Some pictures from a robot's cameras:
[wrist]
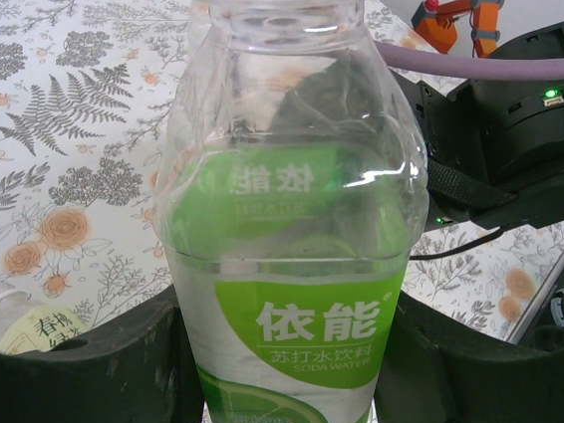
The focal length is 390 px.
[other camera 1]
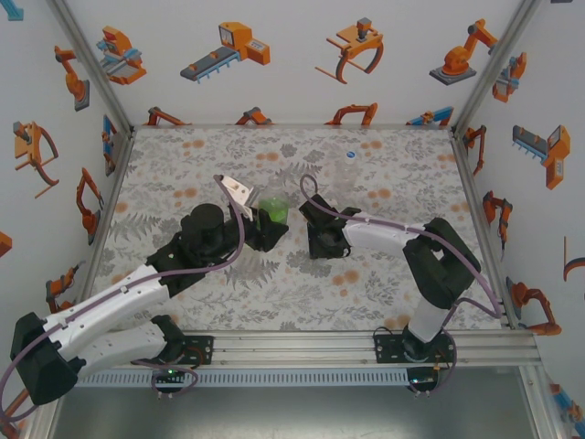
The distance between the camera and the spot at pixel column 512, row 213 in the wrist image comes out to 184 mm.
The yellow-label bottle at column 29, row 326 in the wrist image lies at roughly 270 mm from the camera.
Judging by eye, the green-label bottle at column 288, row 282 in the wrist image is 76 mm from the camera.
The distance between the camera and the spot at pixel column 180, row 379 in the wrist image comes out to 96 mm.
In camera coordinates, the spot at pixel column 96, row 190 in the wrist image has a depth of 389 mm.
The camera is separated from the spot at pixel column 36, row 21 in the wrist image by 472 mm.
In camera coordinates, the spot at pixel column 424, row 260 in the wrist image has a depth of 448 mm.
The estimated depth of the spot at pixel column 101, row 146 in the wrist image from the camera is 413 mm.
